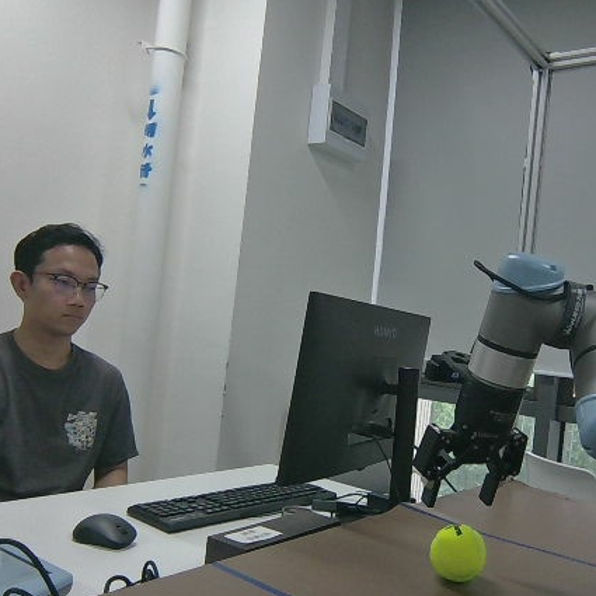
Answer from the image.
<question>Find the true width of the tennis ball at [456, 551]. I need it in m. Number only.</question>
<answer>0.067</answer>
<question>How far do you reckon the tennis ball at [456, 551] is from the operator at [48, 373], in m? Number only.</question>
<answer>1.202</answer>
